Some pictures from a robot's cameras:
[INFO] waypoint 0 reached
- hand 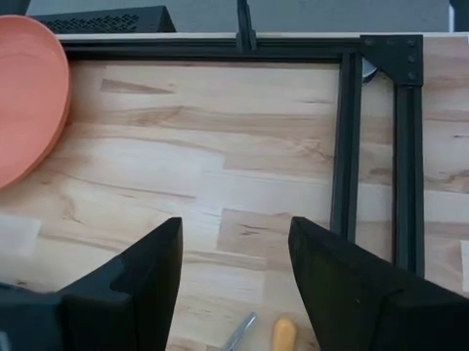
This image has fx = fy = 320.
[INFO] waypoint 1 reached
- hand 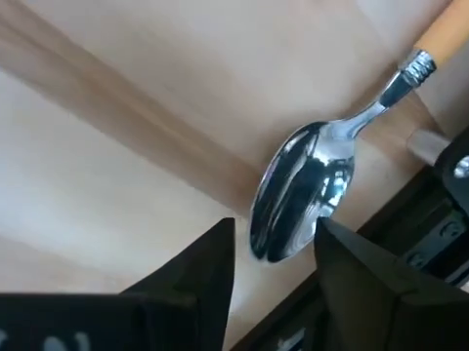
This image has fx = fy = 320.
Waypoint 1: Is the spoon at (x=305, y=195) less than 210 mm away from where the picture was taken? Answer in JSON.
{"estimate": true}
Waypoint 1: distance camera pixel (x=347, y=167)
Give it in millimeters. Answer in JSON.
{"estimate_mm": 123}
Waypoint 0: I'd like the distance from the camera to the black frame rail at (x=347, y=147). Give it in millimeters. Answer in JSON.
{"estimate_mm": 329}
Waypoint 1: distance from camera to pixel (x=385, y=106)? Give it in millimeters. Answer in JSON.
{"estimate_mm": 120}
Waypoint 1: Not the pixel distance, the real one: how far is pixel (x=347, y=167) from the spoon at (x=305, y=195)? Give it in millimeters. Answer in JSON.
{"estimate_mm": 20}
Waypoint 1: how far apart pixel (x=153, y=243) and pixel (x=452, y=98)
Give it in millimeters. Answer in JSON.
{"estimate_mm": 147}
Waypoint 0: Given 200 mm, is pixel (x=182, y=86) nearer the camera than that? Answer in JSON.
{"estimate": false}
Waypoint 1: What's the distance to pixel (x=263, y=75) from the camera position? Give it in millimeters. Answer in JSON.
{"estimate_mm": 113}
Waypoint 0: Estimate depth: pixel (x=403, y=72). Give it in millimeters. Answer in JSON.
{"estimate_mm": 337}
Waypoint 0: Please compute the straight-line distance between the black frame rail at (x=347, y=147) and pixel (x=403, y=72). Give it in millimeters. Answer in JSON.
{"estimate_mm": 97}
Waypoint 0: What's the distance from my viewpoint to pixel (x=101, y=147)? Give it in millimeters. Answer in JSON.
{"estimate_mm": 381}
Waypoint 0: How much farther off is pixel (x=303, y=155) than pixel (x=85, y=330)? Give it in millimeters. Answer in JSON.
{"estimate_mm": 306}
